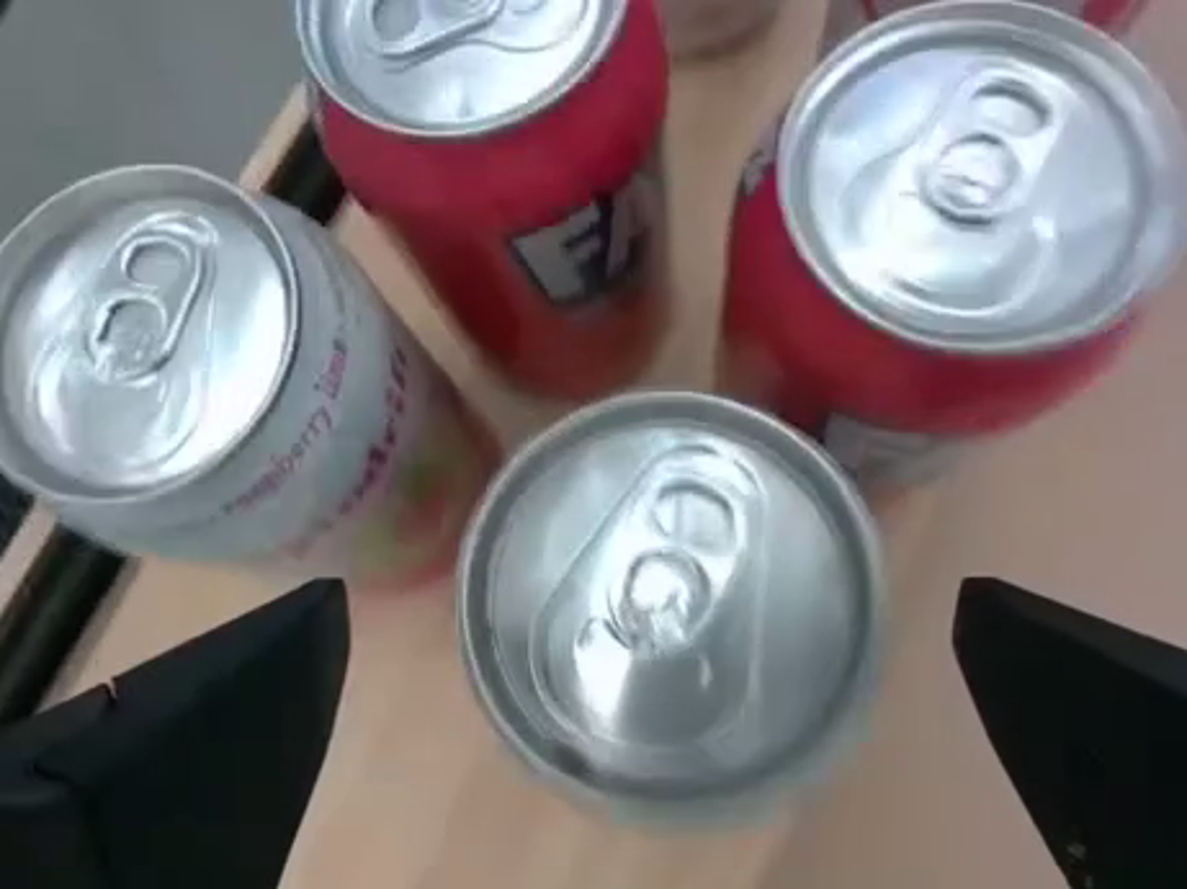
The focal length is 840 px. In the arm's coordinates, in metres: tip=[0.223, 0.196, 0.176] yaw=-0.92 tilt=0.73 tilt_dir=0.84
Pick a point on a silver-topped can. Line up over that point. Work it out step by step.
Silver-topped can: pixel (665, 599)
Spot straight below the gripper: (653, 619)
Error right in the image ≈ 0.001 m
Error up in the image ≈ 0.003 m
Image right, in the arm's axes = (cos(yaw), sin(yaw)) = (cos(-0.92), sin(-0.92)) = (0.606, -0.796)
Image up, in the arm's axes = (-sin(yaw), cos(yaw)) = (0.796, 0.606)
Move = error right · image right + error up · image up = 0.001 · (0.606, -0.796) + 0.003 · (0.796, 0.606) = (0.003, 0.001) m
Target = tip + move = (0.223, 0.196) + (0.003, 0.001) = (0.226, 0.197) m
Length of the move = √(0.003² + 0.001²) = 0.003 m
Lined up already (within 0.02 m)? 0.003 < 0.02, so yes
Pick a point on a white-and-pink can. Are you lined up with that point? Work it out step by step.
White-and-pink can: pixel (158, 362)
Spot straight below the gripper: (653, 619)
Error right in the image ≈ -0.066 m
Error up in the image ≈ 0.035 m
Image right, in the arm's axes = (cos(yaw), sin(yaw)) = (cos(-0.92), sin(-0.92)) = (0.606, -0.796)
Image up, in the arm's axes = (-sin(yaw), cos(yaw)) = (0.796, 0.606)
Move = error right · image right + error up · image up = -0.066 · (0.606, -0.796) + 0.035 · (0.796, 0.606) = (-0.012, 0.074) m
Target = tip + move = (0.223, 0.196) + (-0.012, 0.074) = (0.211, 0.270) m
Length of the move = √((-0.012)² + 0.074²) = 0.075 m
Lined up (within 0.02 m)? 0.075 ≥ 0.02, so no
